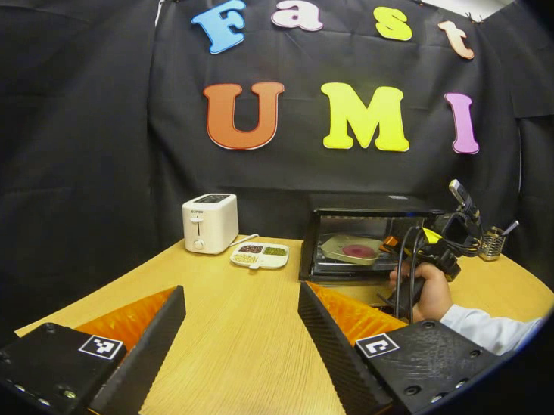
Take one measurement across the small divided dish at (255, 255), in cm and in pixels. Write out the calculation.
Real size ≈ 15.3 cm
Edge pixels: (231, 254), (287, 258)
Apparent size = √((287 - 231)² + (258 - 254)²) = 56 px
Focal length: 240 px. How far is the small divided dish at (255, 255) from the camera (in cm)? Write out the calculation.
Depth = focal length × real size / apparent size = 240 × 15.3 / 56 = 65.6 cm
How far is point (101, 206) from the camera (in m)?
0.758
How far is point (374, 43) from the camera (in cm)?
72.5
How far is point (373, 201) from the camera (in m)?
0.544
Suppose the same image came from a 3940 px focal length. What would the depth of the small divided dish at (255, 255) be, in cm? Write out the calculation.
Depth = focal length × real size / apparent size = 3940 × 15.3 / 56 = 1076.5 cm
